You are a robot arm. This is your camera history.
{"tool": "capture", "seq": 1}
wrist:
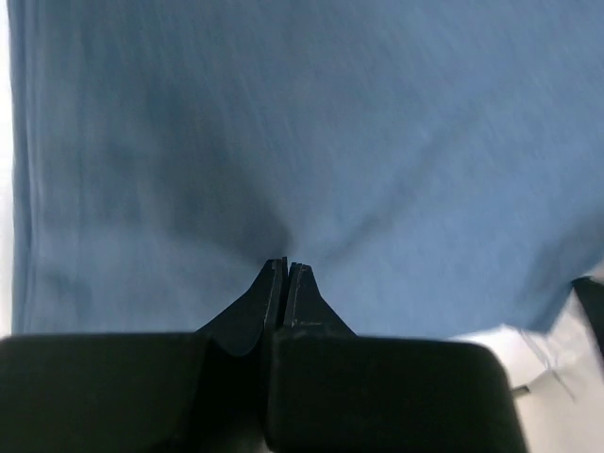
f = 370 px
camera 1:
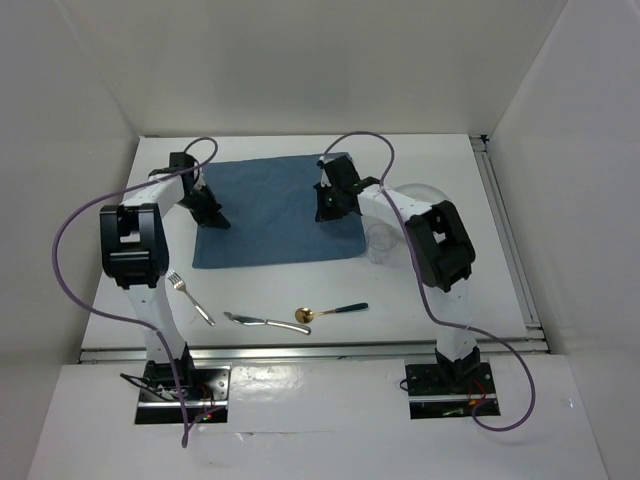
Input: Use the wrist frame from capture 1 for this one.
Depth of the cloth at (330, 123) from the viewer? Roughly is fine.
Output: That's 0.14 m.
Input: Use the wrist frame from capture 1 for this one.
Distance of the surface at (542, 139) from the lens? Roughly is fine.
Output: I'd say 0.20 m.
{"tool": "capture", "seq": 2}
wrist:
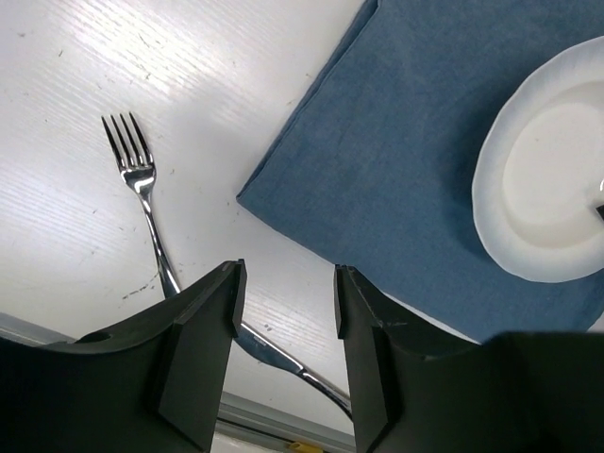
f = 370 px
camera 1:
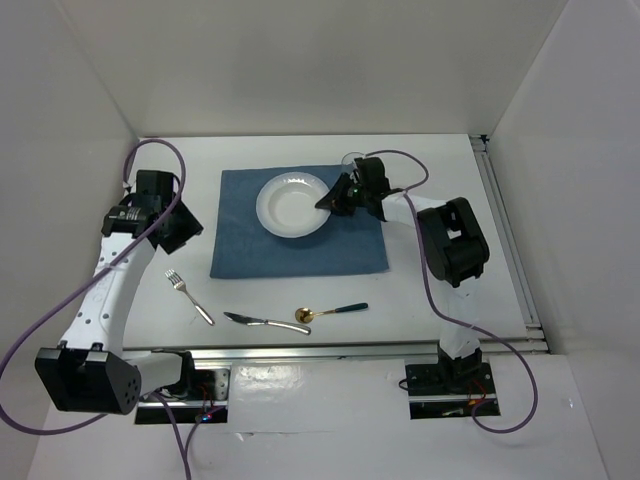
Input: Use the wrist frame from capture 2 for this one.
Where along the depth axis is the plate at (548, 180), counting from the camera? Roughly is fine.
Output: It's about 0.38 m away.
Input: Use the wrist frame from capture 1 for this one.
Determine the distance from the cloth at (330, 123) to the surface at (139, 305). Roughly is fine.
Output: Around 0.11 m.
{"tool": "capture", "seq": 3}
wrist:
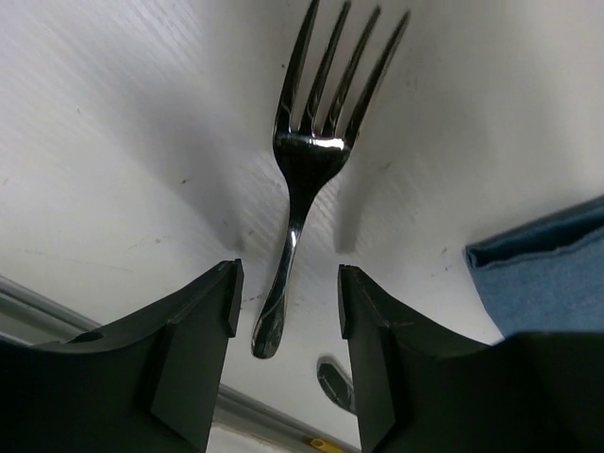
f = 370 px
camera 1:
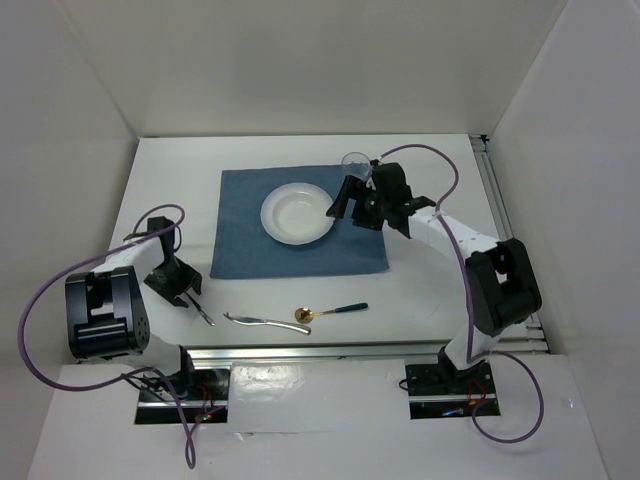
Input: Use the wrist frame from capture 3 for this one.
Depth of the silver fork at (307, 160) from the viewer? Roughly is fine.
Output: About 0.12 m.
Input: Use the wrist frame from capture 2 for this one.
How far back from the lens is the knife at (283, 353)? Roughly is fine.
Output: Maybe 0.38 m.
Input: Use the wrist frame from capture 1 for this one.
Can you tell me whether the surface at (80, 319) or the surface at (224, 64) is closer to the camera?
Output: It's the surface at (224, 64).
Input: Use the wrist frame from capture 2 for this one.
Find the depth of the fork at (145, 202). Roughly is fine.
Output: Its depth is about 0.30 m.
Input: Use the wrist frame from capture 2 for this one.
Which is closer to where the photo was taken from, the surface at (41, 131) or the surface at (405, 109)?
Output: The nearer one is the surface at (41, 131).
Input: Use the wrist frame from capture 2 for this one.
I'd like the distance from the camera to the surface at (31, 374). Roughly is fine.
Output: The surface at (31, 374) sits about 0.04 m away.
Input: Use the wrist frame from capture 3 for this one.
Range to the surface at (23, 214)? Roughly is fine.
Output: Maybe 0.14 m.
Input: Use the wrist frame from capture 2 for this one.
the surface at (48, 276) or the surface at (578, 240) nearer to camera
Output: The surface at (48, 276) sits closer.
